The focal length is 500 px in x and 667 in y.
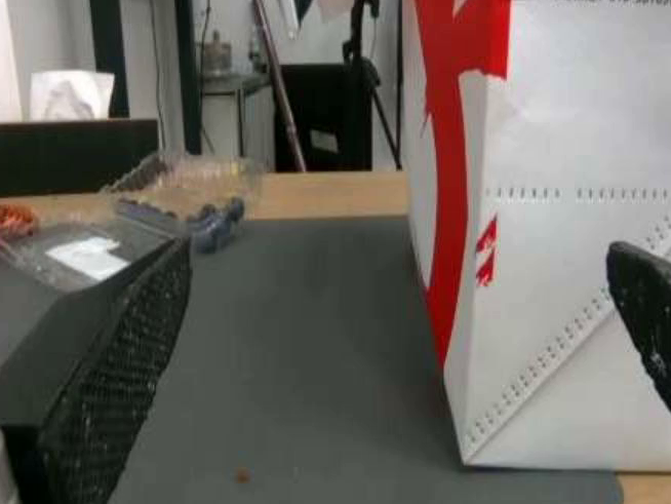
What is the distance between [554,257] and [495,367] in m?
0.04

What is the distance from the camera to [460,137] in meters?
0.21

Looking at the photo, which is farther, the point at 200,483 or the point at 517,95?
the point at 200,483

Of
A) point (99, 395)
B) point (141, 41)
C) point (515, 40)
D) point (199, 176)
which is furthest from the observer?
point (141, 41)

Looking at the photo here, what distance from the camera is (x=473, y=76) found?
19.4cm

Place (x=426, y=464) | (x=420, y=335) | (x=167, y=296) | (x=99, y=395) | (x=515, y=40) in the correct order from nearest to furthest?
1. (x=99, y=395)
2. (x=167, y=296)
3. (x=515, y=40)
4. (x=426, y=464)
5. (x=420, y=335)

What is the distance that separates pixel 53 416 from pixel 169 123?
1.42 meters

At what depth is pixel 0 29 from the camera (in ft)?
2.48

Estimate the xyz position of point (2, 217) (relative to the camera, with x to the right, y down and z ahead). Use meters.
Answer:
(-0.343, -0.027, 0.525)

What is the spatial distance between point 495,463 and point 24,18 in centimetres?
88.0

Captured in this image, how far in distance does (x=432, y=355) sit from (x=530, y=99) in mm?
157

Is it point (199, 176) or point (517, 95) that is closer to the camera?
point (517, 95)

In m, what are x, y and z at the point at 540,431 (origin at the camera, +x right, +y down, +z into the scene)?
(0.085, 0.056, 0.207)

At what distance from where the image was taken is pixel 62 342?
0.08 m

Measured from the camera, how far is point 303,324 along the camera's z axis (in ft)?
1.16

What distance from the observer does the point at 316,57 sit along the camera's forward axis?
2.82 m

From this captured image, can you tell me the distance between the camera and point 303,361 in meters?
0.31

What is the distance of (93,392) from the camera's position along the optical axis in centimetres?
8.1

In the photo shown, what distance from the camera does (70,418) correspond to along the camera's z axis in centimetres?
7.5

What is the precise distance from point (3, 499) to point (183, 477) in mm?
179

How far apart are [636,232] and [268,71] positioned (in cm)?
269.8

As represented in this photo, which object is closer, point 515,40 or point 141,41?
point 515,40

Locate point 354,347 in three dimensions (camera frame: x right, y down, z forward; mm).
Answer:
(12, 46, 323)
